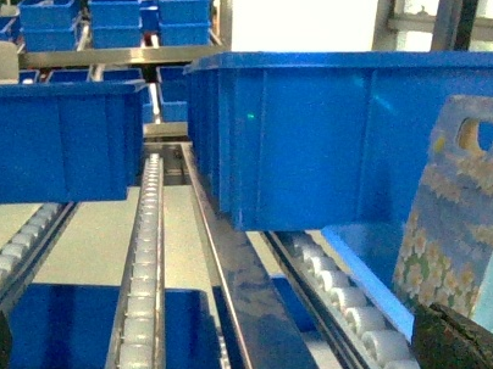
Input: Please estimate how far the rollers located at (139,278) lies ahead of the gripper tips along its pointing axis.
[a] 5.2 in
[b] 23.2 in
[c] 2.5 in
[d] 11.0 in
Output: d
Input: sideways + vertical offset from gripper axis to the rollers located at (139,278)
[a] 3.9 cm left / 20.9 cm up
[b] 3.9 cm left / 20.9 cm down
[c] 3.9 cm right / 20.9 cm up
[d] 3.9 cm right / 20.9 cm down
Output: b
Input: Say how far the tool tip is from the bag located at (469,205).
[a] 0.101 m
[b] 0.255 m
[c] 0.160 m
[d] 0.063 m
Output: b
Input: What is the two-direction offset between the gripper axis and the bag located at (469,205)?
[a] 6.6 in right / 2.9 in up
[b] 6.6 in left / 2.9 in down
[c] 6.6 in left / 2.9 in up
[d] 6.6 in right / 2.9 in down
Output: d
